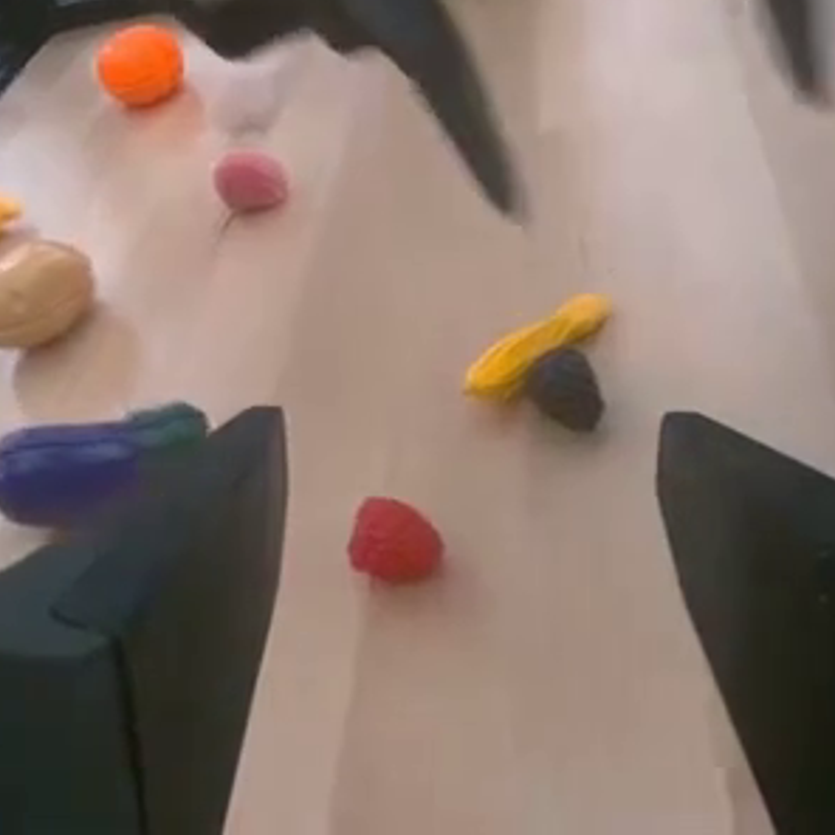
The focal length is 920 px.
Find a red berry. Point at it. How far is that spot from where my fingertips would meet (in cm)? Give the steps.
Where the fingertips would meet: pixel (471, 479), depth ≈ 10.9 cm
Red berry: pixel (396, 543), depth ≈ 26.2 cm
Ahead = object depth - fingertip depth = 26.2 - 10.9 = 15.3 cm
Right of the fingertips ≈ -0.7 cm
Down from the fingertips ≈ 4.4 cm
Straight-line distance = √(ahead² + right² + down²) = √(15.3² + (-0.7)² + 4.4²) = 15.9 cm
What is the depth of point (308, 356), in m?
0.36
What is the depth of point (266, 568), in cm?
10.1
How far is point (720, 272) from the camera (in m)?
0.33
